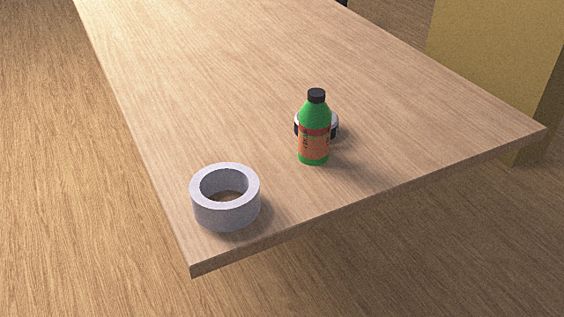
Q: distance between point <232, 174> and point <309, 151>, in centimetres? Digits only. 14.4
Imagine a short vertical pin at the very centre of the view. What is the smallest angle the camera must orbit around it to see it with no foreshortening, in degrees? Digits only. 39
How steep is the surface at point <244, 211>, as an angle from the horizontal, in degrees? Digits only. 90
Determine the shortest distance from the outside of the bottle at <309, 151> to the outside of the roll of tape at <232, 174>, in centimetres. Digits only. 11.1
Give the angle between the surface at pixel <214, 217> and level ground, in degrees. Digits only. 90
